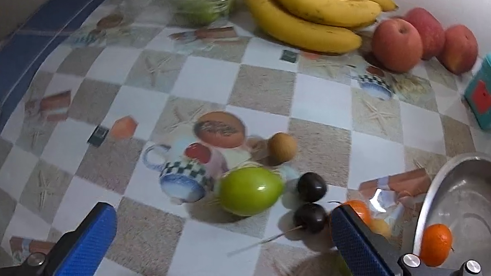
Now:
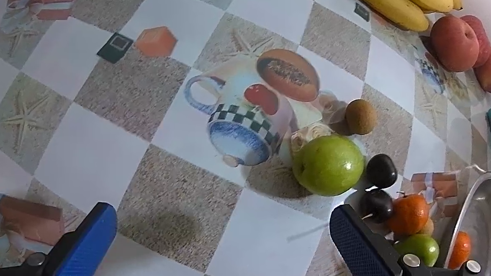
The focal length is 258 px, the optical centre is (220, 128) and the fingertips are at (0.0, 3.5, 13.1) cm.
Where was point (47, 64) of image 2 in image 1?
[56, 152]
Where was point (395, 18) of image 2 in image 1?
[324, 48]
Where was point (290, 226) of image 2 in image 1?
[228, 244]
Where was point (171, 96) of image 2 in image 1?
[135, 162]
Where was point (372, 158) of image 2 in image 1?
[300, 178]
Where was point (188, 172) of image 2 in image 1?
[148, 212]
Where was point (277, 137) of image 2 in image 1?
[211, 179]
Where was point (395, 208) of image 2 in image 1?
[328, 217]
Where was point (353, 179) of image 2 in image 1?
[268, 198]
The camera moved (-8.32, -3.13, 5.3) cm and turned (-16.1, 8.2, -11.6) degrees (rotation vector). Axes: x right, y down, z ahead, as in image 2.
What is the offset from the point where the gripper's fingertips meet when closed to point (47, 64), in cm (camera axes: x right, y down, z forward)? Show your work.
Same point in image 1: (56, 152)
Lens distortion: too large to triangulate
Depth ≈ 16.6 cm
Right of the camera ≈ -13.8 cm
Down from the camera ≈ -5.1 cm
From the fingertips = (right, down, depth) - fingertips = (-13.8, -5.1, 16.6) - (0.0, 3.5, 13.1) = (-13.8, -8.6, 3.5) cm
Between the fingers? no
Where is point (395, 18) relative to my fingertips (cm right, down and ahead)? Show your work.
Same point in image 1: (324, 48)
Lens distortion: too large to triangulate
Depth ≈ 22.2 cm
Right of the camera ≈ 19.7 cm
Down from the camera ≈ -12.5 cm
From the fingertips = (right, down, depth) - fingertips = (19.7, -12.5, 22.2) - (0.0, 3.5, 13.1) = (19.7, -16.0, 9.1) cm
Between the fingers? no
